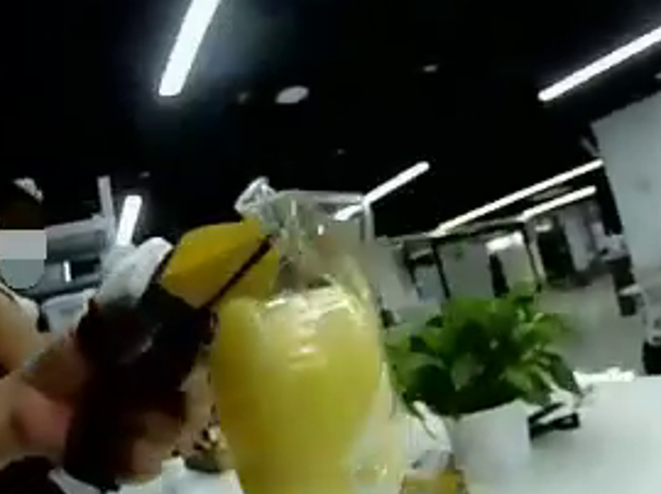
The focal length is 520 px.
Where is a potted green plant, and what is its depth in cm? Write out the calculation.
Pixel: (481, 360)
Endpoints: (441, 415), (560, 321)
Span in pixels = √((560 - 441)² + (415 - 321)²) = 152 px
Physical span ≈ 25.3 cm
Distance from the camera = focal length · physical span / span in pixels = 520 · 25.3 / 152 = 86.6 cm
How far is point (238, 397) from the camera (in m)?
0.149
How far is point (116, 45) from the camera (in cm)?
237.0
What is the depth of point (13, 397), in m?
0.254
